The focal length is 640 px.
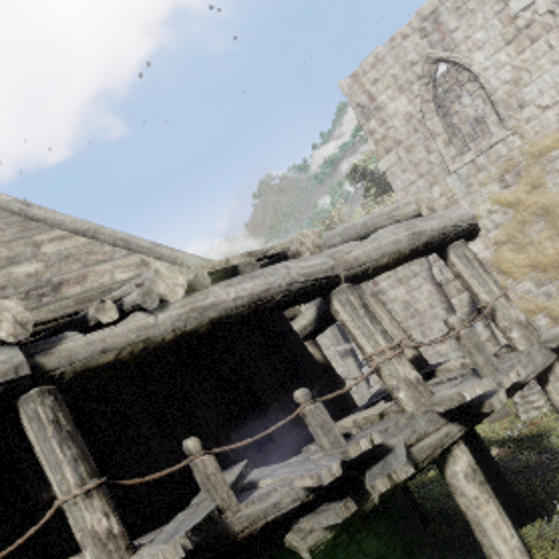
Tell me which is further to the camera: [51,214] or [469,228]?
[469,228]

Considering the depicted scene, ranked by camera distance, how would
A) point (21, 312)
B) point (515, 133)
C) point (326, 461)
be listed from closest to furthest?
point (21, 312) < point (326, 461) < point (515, 133)

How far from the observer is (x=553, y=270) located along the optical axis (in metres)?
18.6

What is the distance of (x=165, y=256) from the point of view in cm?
996

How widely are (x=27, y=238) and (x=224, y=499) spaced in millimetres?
5037

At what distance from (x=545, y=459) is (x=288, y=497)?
912cm

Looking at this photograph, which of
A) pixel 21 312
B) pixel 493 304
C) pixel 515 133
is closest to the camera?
pixel 21 312

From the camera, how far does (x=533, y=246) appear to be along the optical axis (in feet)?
61.8

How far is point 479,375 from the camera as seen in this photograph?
922 centimetres

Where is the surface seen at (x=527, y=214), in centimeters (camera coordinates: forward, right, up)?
(1880, 682, 169)

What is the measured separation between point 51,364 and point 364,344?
12.8 feet

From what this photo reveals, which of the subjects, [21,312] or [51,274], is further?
[51,274]

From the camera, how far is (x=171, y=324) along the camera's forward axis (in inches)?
270

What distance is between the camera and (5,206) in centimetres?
904

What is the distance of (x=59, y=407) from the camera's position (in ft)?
18.9

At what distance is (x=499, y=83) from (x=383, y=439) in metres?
14.6

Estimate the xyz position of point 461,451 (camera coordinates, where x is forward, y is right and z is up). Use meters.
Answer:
(7.72, 2.16, -2.09)

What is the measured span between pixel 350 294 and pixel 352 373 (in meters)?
22.1

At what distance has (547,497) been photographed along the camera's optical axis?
11.4 metres

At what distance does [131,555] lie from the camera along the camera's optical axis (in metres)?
5.34

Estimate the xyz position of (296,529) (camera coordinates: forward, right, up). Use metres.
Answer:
(6.39, 0.17, -2.59)

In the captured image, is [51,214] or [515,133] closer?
[51,214]

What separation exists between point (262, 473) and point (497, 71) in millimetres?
15065
